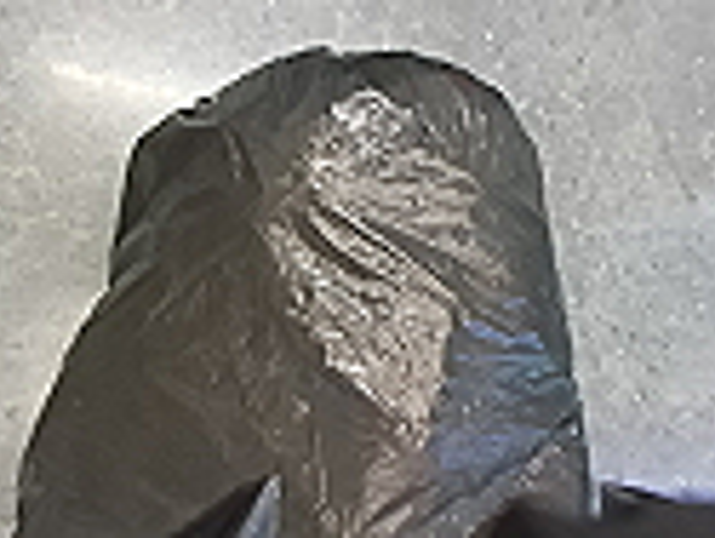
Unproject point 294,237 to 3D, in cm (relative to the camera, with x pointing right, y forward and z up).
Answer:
(-2.5, 20.7, 1.3)

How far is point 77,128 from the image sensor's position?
15.37 inches

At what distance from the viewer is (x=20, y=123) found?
0.374 m

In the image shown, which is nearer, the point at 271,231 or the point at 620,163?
the point at 271,231

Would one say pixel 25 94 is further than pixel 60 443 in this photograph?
Yes

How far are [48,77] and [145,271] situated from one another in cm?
25.6

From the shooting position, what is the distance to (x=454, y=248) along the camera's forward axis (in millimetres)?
228

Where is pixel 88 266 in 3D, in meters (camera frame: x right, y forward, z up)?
(-0.197, 0.376, 0.002)

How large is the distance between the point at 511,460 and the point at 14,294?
33.7 cm

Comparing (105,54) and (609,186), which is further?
(609,186)

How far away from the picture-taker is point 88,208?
0.383 metres

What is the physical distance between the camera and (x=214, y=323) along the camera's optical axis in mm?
212

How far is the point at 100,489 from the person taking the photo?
0.234m

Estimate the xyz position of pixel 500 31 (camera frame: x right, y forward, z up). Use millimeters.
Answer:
(163, 597, 272)

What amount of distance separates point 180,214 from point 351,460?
127mm

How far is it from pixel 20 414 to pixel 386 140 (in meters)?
0.308

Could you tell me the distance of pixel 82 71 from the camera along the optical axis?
15.73 inches

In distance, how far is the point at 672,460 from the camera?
1.949ft

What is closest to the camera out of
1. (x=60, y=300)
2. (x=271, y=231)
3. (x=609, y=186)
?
(x=271, y=231)

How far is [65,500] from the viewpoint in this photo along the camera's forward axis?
0.806 feet

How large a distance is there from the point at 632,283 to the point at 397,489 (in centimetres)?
52.4

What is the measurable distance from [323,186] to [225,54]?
0.302 meters

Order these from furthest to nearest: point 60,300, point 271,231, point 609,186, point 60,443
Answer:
point 609,186 > point 60,300 > point 60,443 > point 271,231
